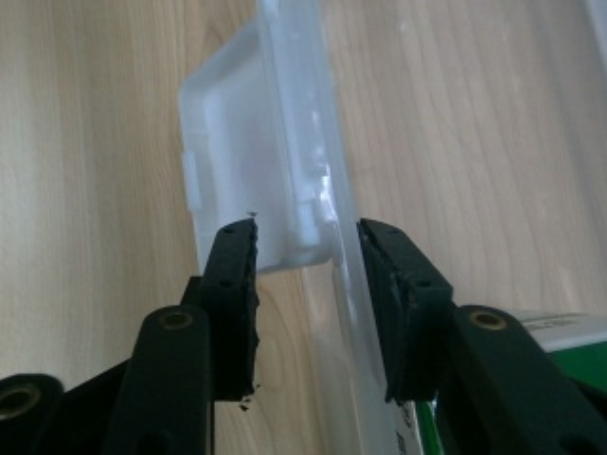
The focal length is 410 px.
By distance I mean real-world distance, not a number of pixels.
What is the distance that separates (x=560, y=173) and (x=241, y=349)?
196mm

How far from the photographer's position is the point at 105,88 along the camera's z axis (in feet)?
0.608

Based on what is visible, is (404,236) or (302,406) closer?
(404,236)

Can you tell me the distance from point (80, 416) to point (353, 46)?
0.647ft

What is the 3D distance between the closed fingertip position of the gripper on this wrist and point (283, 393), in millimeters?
89

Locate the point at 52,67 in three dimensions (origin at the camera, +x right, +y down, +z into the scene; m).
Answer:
(-0.118, -0.075, 0.183)

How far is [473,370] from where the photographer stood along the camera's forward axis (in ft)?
0.204

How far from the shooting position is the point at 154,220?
0.179 metres

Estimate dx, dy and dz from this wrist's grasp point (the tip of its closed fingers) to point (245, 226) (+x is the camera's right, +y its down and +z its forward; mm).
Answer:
(-15, -9, -11)

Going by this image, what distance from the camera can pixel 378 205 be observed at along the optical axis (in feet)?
0.638

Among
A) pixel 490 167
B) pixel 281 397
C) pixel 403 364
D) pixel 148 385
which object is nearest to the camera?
pixel 148 385

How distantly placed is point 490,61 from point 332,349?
16.3 cm

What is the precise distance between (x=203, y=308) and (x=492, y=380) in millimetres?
48

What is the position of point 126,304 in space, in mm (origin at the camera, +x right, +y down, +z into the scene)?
(-77, 33, 172)

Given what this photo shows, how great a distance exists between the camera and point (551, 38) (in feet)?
0.725

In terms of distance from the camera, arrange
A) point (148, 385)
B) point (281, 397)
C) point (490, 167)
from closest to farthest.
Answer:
point (148, 385) < point (281, 397) < point (490, 167)

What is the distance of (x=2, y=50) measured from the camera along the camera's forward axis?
18.1cm

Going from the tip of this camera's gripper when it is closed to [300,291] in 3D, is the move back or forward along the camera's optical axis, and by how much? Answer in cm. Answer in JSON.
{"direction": "forward", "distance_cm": 7.0}

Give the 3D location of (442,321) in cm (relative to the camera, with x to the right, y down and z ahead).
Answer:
(2.5, 1.7, 7.5)

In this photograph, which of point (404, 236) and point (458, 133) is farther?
point (458, 133)

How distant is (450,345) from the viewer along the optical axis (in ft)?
0.232

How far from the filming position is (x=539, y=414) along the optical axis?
0.052 meters

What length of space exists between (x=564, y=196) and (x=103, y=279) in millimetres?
218

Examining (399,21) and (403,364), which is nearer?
(403,364)

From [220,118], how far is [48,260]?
0.104m

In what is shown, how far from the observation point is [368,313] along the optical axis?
0.288 feet

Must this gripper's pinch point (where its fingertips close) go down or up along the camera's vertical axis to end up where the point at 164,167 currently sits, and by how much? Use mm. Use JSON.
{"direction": "up", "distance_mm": 36}
